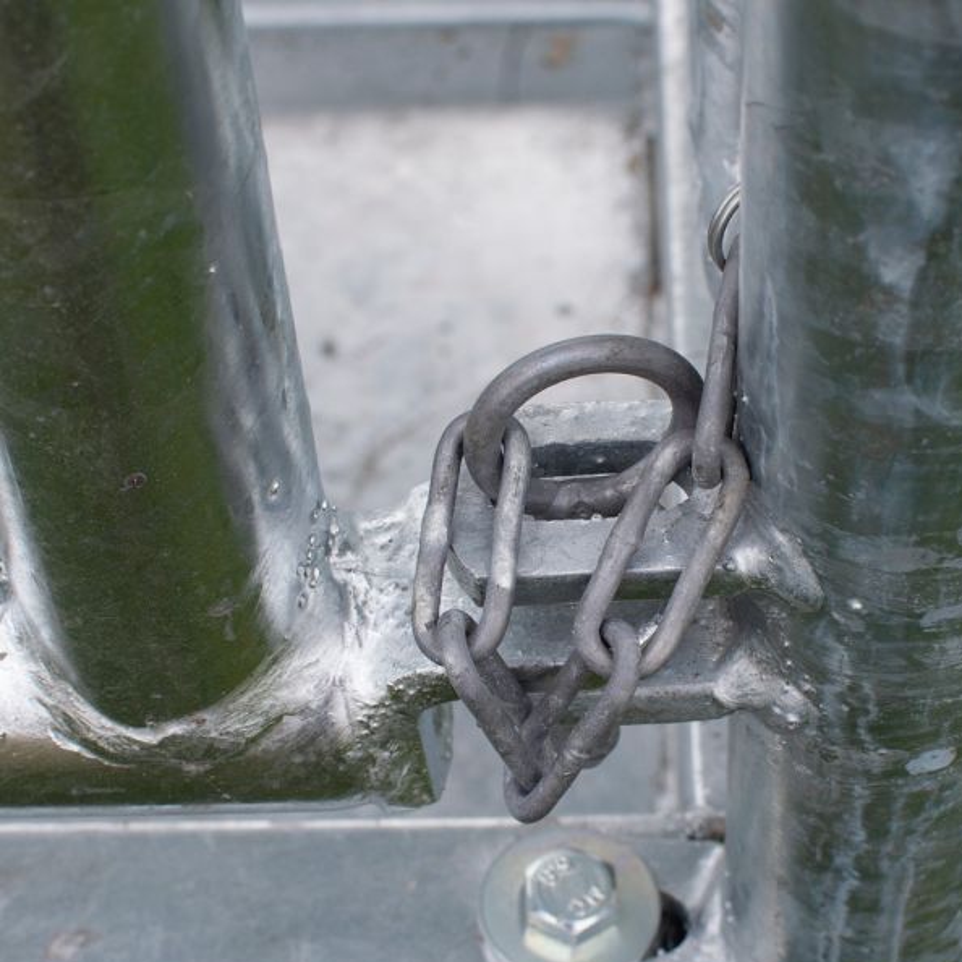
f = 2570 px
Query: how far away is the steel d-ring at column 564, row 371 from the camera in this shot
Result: 43.3 centimetres
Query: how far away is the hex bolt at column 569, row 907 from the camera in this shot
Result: 54.7 centimetres
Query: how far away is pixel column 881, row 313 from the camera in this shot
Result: 40.1 centimetres
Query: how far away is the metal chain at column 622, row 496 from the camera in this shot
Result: 44.5 centimetres
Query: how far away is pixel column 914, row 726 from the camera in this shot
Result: 45.8 centimetres
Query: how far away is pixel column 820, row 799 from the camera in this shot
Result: 47.8 centimetres
